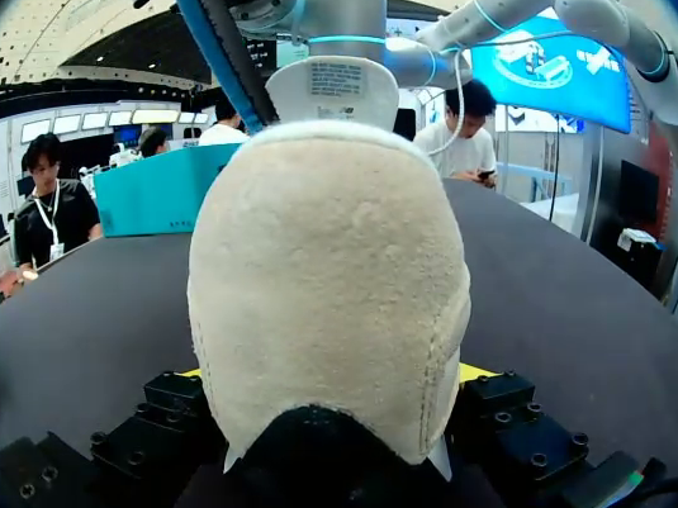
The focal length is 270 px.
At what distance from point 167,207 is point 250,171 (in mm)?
423

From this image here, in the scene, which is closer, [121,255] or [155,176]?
[121,255]

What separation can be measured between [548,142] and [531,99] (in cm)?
244.0

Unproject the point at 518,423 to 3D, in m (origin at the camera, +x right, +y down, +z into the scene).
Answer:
(0.047, 0.044, 0.047)

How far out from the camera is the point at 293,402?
0.155 ft

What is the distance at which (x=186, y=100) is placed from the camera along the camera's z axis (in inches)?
228.31

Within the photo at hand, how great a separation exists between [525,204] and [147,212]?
2.308 metres

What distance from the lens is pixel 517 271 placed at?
0.791 feet

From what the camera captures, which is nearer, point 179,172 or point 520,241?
point 520,241

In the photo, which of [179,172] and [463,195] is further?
[463,195]

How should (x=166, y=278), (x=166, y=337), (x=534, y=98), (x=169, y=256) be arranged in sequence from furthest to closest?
1. (x=534, y=98)
2. (x=169, y=256)
3. (x=166, y=278)
4. (x=166, y=337)

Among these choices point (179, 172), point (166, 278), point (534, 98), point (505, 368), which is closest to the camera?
point (505, 368)

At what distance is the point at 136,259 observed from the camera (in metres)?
0.305

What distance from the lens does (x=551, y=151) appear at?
2.547 m

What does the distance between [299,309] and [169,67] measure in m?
7.758

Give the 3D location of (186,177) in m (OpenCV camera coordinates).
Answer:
(-0.233, -0.117, 0.352)

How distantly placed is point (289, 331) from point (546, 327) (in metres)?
0.207

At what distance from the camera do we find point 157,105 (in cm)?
496.2

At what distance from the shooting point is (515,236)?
340 millimetres

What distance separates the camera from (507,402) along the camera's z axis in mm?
57

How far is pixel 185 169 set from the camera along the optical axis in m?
0.346

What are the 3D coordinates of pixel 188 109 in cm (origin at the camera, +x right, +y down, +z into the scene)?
(-439.8, -423.2, 609.5)

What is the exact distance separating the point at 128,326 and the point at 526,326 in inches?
12.74
